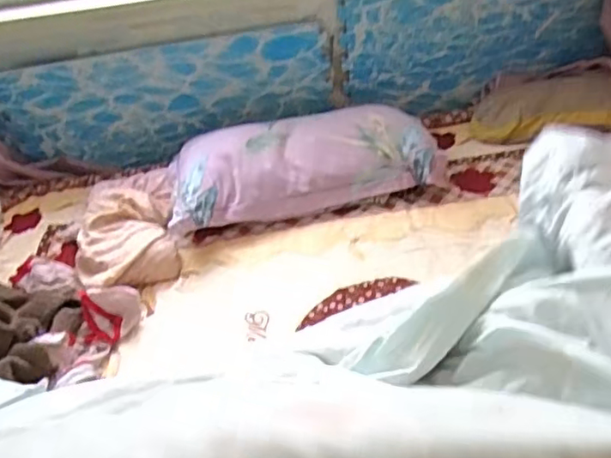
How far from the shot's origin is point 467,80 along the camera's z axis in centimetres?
184.1

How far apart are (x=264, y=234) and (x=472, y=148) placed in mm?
646

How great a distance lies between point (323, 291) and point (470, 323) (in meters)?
0.531

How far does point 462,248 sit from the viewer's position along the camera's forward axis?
1.329m

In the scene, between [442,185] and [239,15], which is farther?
[239,15]

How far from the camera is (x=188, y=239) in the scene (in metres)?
1.547

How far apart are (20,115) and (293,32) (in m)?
0.897

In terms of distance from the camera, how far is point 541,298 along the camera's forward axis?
751 millimetres

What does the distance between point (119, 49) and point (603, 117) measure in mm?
1390

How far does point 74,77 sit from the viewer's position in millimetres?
1709

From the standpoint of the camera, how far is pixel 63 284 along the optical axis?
1.433 meters

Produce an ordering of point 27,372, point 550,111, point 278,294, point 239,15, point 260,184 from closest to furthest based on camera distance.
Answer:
1. point 27,372
2. point 278,294
3. point 260,184
4. point 550,111
5. point 239,15

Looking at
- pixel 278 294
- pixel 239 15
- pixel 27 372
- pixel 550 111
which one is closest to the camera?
pixel 27 372

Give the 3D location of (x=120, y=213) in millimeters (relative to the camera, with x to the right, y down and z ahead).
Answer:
(-481, -39, 1527)

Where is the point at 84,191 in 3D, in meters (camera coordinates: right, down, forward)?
(-0.671, -0.113, 1.782)

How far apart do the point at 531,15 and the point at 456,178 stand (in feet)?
1.826

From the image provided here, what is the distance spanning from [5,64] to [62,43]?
18.1 centimetres

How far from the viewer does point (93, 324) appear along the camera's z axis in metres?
1.297

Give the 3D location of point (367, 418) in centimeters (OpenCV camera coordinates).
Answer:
(4.1, 12.5, 38.8)

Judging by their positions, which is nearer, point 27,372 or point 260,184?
point 27,372

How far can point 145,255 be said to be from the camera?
141.5 cm

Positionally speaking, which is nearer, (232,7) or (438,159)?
(438,159)

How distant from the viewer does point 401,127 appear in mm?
1581
